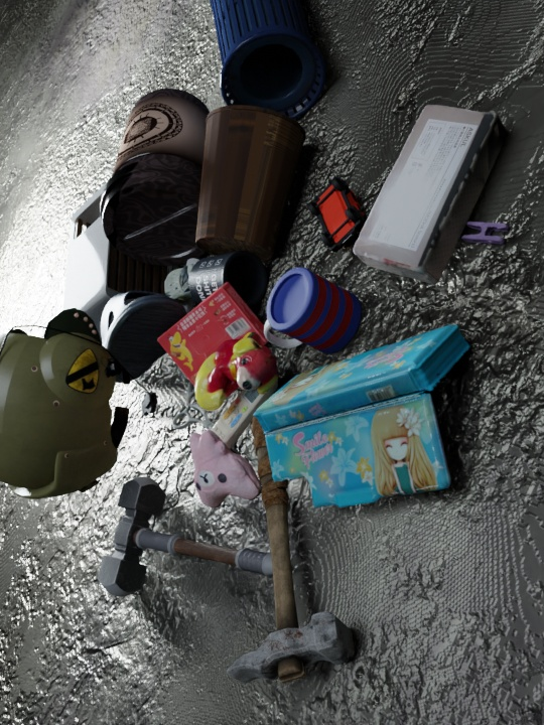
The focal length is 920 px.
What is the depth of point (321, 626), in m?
0.945
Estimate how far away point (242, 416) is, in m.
1.106
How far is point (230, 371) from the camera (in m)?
1.071
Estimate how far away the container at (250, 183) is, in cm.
119.7
